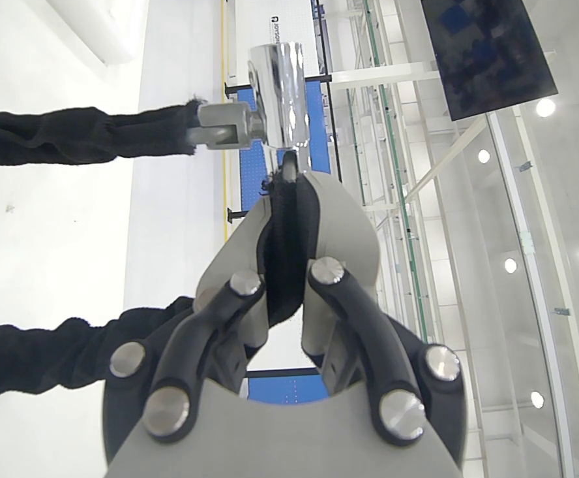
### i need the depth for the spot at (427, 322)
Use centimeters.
469.1 cm

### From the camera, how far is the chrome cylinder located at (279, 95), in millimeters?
114 mm

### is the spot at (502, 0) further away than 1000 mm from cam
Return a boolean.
True

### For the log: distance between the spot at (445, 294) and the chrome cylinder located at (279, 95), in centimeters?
514.4 cm

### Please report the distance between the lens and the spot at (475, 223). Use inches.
163.5 in

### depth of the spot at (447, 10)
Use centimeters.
272.3 cm

